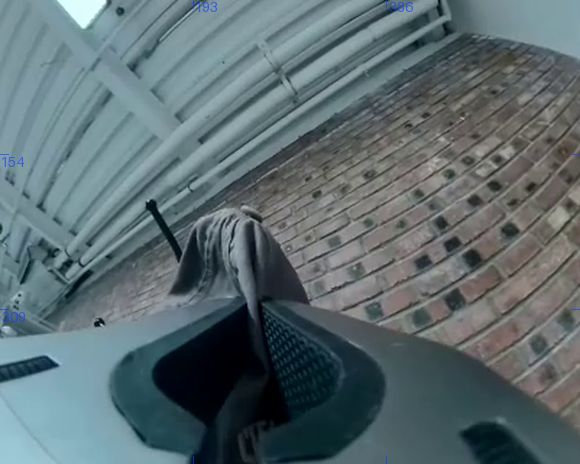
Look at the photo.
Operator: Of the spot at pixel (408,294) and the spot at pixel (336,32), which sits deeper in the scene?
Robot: the spot at pixel (336,32)
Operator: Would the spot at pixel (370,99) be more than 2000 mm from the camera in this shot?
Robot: no
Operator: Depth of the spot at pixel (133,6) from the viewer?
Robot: 626 mm
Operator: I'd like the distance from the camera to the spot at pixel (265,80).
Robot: 939 mm
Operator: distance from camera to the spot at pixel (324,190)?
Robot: 838 mm
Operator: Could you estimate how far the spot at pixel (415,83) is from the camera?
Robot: 869 mm
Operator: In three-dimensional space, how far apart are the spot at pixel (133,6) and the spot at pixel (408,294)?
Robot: 1824 mm
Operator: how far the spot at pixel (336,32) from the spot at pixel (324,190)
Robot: 977 mm
